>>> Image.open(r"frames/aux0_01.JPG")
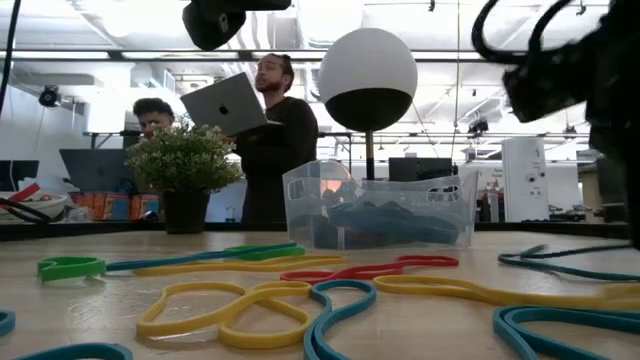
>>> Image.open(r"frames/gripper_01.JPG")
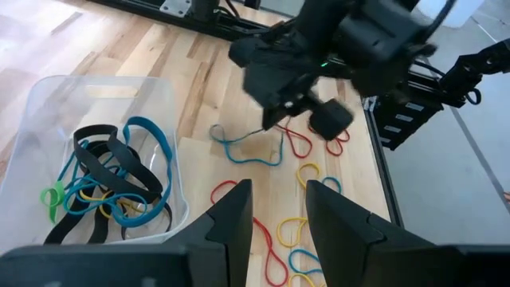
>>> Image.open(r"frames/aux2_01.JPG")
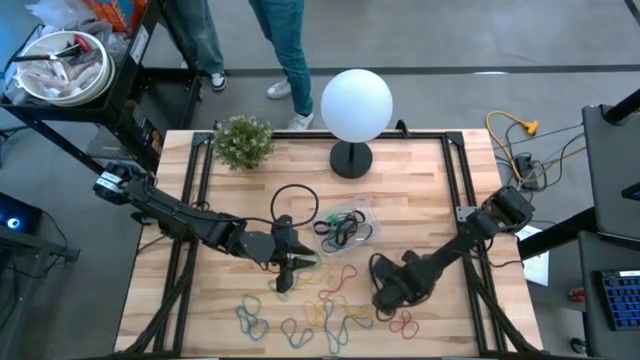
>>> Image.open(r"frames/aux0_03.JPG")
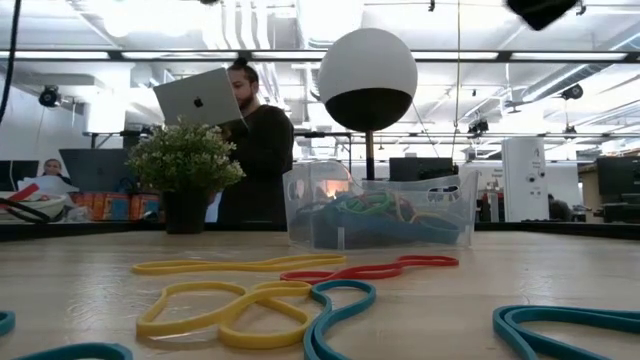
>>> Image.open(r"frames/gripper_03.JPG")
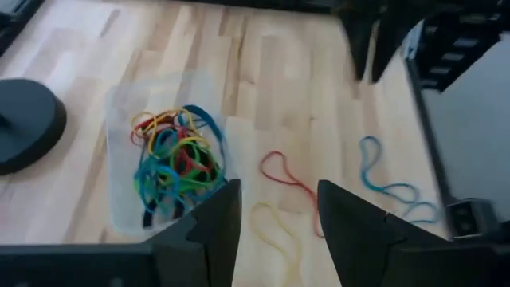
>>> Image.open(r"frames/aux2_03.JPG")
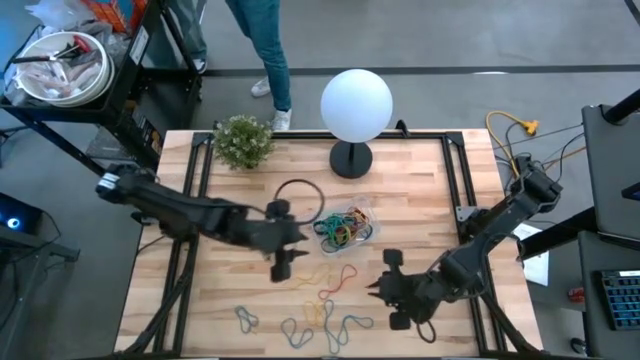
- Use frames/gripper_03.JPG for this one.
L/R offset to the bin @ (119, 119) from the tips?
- Left 8.8 in.
